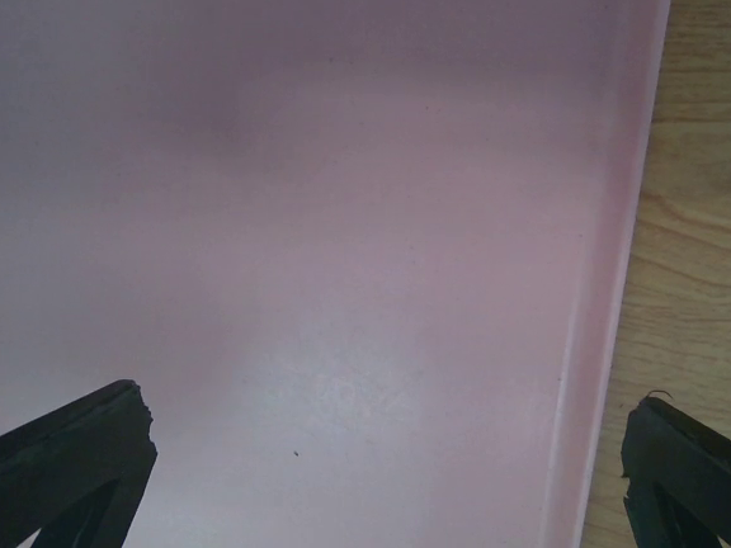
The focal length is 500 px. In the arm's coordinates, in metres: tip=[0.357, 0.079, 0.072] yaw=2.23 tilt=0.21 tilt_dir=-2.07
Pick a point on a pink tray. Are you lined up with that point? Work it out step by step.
Pink tray: at (310, 187)
Where the gripper would land: (408, 304)
Gap right in the picture ≈ -0.029 m
Gap up in the picture ≈ 0.035 m
Picture right, in the arm's axes = (cos(yaw), sin(yaw)) = (cos(2.23), sin(2.23)) = (-0.612, 0.790)
Picture up, in the arm's axes = (-sin(yaw), cos(yaw)) = (-0.790, -0.612)
Move = gap right · picture right + gap up · picture up = -0.029 · (-0.612, 0.790) + 0.035 · (-0.790, -0.612) = (-0.010, -0.044) m
Goal = tip + move = (0.357, 0.079) + (-0.010, -0.044) = (0.347, 0.035) m
Length of the move = √((-0.010)² + (-0.044)²) = 0.045 m
Lined up (within 0.02 m)? 0.045 ≥ 0.02, so no
